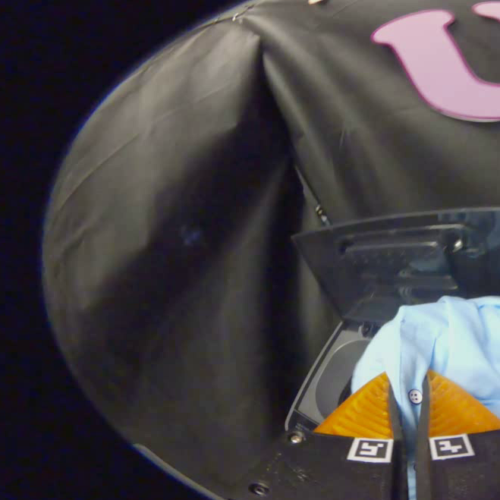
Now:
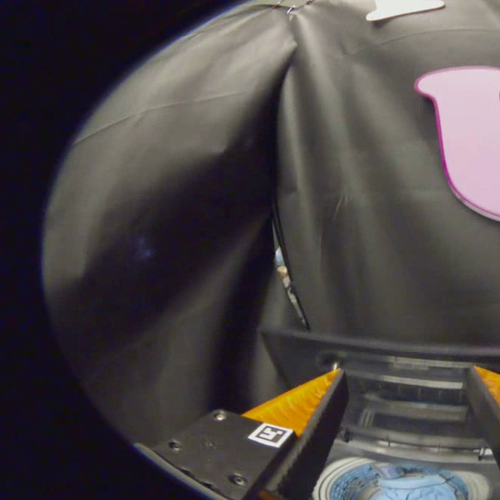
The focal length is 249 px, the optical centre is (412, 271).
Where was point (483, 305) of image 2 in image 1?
[483, 196]
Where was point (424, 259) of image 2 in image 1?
[423, 164]
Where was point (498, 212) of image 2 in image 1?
[474, 115]
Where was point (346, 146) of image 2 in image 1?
[334, 92]
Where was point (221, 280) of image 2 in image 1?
[263, 216]
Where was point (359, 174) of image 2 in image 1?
[352, 110]
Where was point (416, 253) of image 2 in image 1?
[415, 160]
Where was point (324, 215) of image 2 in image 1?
[334, 147]
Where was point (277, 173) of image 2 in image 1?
[286, 127]
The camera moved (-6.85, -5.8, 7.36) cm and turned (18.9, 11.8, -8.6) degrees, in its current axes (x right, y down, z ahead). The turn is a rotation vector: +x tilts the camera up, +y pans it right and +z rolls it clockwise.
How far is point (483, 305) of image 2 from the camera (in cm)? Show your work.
In image 1: (483, 196)
Lens distortion: too large to triangulate
Estimated depth: about 39.3 cm
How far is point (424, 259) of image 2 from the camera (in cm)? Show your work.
In image 1: (423, 164)
Lens distortion: too large to triangulate
Estimated depth: about 39.4 cm
